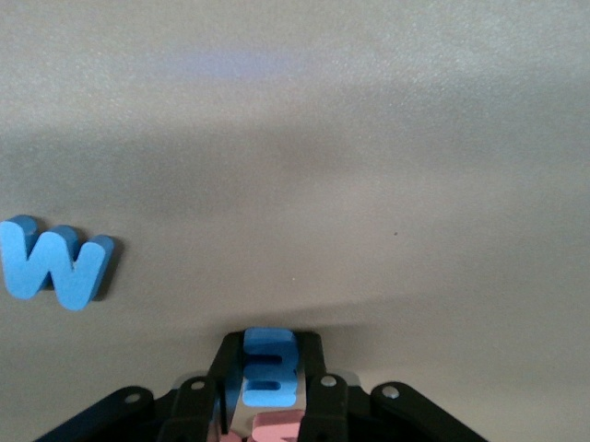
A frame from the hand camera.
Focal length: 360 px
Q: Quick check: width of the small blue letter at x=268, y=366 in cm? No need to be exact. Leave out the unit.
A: 2
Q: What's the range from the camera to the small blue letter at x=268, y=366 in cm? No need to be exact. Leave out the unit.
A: 15
